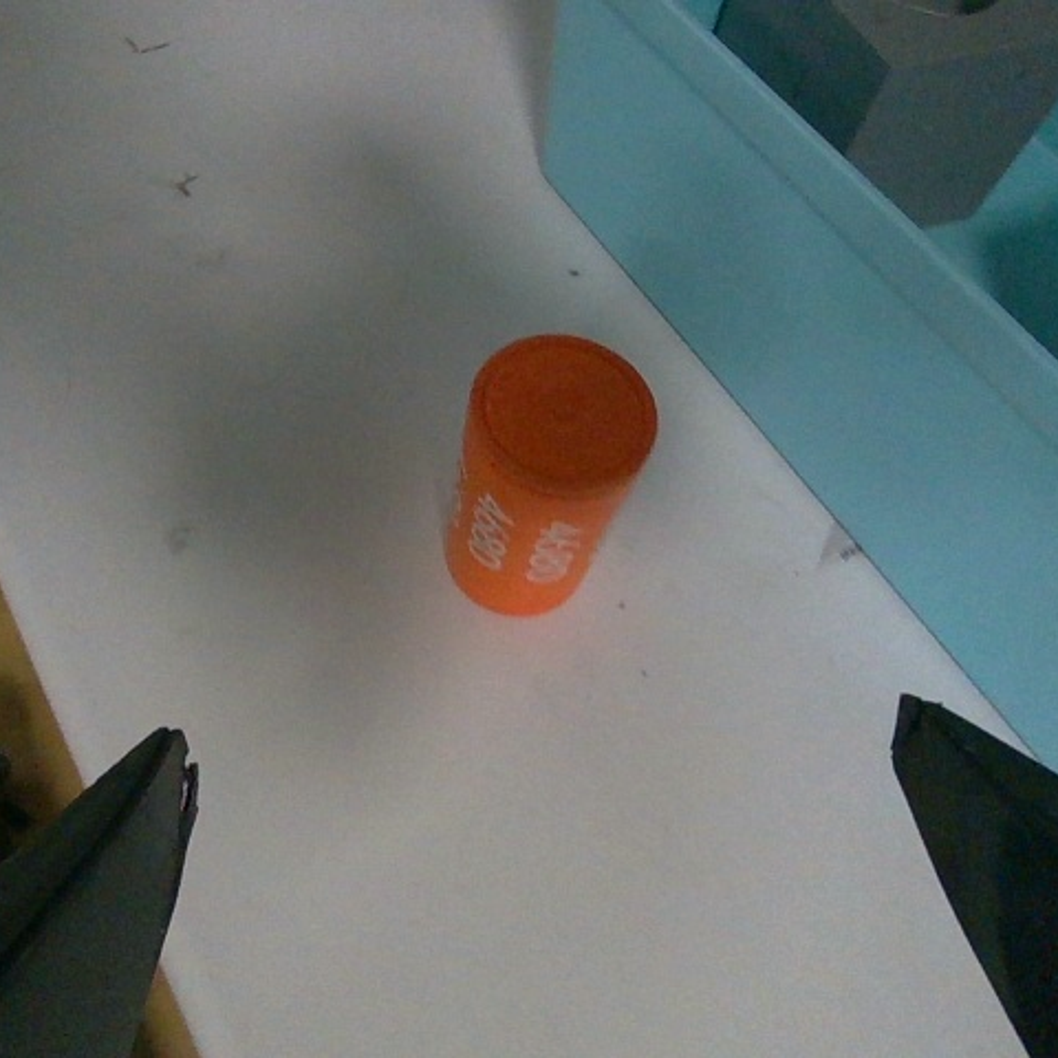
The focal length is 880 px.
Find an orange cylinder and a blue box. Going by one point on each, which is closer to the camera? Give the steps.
Orange cylinder: pixel (563, 424), depth ≈ 20.7 cm
Blue box: pixel (878, 342), depth ≈ 23.5 cm
Depths: 20.7 < 23.5
Closer: orange cylinder
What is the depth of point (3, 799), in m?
0.89
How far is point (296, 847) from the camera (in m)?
0.23
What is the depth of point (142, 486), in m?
0.28
